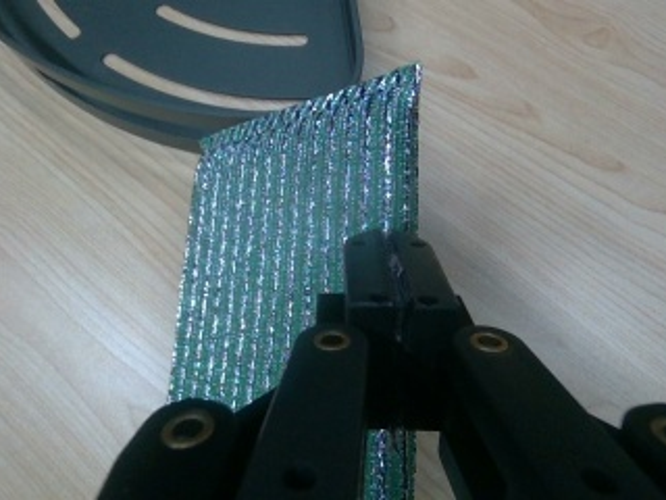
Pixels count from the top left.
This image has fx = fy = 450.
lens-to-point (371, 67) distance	0.232 meters
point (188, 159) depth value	0.222 meters
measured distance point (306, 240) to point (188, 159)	0.108 meters
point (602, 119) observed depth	0.219 meters
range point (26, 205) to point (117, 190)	0.045 meters
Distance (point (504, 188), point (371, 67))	0.091 meters
